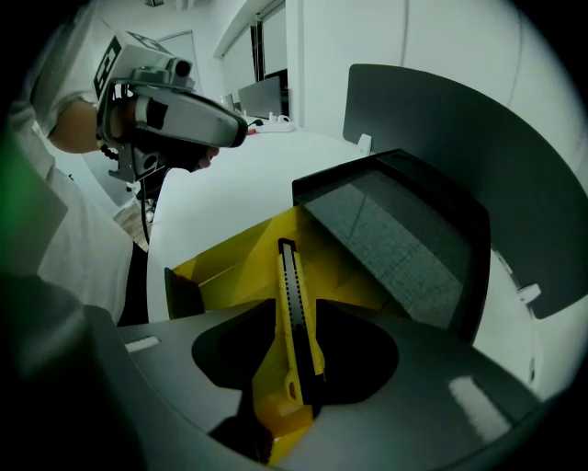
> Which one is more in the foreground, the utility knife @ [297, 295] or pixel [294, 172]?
the utility knife @ [297, 295]
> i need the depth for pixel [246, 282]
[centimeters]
15.0 cm
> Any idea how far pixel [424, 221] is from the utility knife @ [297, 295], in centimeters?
16.3 cm
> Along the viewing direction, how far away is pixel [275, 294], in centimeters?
14.2 cm
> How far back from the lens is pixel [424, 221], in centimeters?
12.3 cm
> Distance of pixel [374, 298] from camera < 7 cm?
nope
